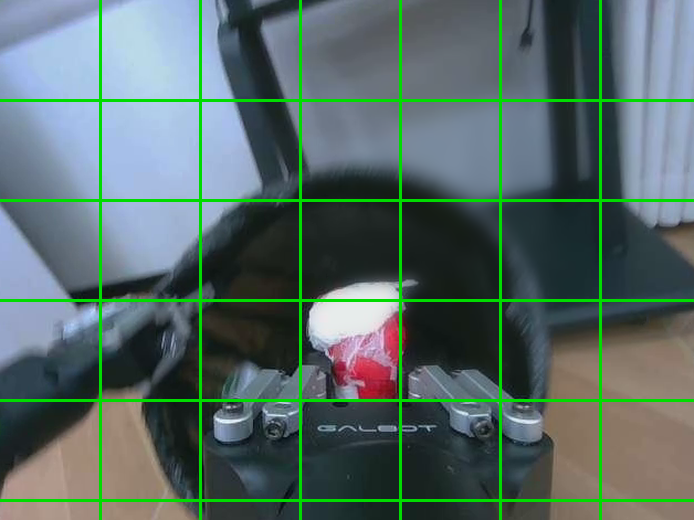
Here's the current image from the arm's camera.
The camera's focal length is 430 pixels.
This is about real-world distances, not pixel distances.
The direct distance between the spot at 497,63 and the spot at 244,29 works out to 51 centimeters.
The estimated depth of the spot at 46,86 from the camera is 101 centimeters.
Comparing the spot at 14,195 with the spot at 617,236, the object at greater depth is the spot at 14,195.
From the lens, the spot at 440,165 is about 100 centimeters away.
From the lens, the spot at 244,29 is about 69 centimeters away.
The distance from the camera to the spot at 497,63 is 88 centimeters.
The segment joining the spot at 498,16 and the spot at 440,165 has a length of 31 centimeters.
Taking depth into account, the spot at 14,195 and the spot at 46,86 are 36 centimeters apart.
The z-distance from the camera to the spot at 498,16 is 84 centimeters.
